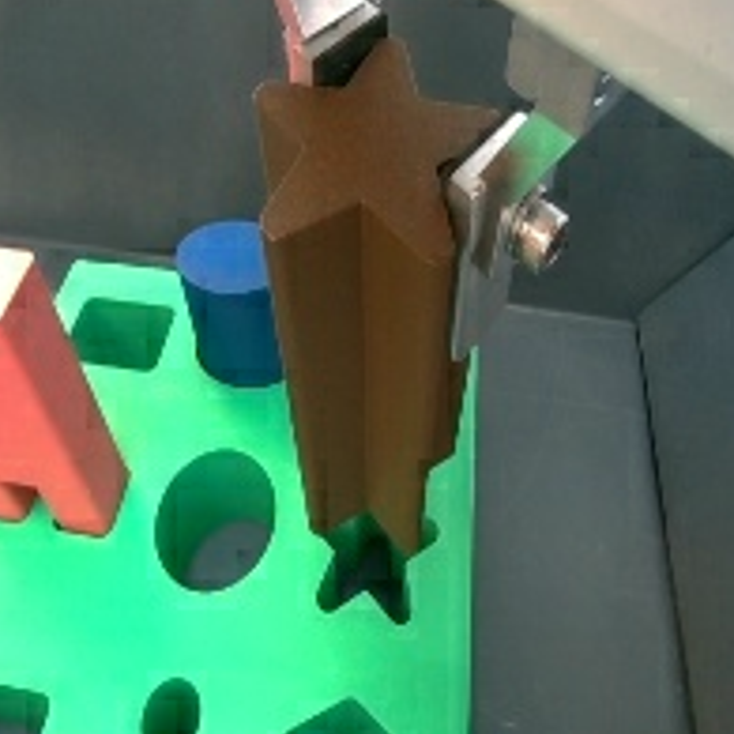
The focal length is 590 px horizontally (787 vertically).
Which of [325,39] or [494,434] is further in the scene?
[494,434]

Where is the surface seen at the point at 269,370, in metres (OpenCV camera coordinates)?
(-0.047, 0.001, 0.287)

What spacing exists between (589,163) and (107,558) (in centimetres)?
29.6

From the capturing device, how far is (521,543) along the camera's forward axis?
305mm

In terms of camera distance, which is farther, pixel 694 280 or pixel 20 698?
pixel 694 280

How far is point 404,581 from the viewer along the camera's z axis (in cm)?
25.4

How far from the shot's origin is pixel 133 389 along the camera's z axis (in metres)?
0.293

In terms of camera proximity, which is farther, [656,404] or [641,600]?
[656,404]

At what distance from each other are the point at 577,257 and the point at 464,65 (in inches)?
4.52

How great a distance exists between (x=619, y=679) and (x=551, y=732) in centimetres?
3.9

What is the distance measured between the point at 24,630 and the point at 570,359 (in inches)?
12.03

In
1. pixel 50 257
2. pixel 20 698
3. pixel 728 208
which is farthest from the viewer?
pixel 50 257

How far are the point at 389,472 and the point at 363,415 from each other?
15mm

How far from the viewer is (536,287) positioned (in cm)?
38.0

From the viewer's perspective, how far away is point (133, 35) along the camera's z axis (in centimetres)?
35.0

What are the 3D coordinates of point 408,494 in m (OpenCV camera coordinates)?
(0.012, 0.027, 0.166)

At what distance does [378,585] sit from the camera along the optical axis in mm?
259

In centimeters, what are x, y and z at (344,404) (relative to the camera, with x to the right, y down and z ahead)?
(-0.6, 0.7, 15.5)

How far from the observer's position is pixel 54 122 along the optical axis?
383 millimetres

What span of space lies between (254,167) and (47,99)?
0.136 m

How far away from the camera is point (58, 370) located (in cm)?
21.0

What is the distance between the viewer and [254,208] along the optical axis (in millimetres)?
395

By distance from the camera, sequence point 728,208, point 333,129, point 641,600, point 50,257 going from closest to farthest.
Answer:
point 333,129, point 641,600, point 728,208, point 50,257
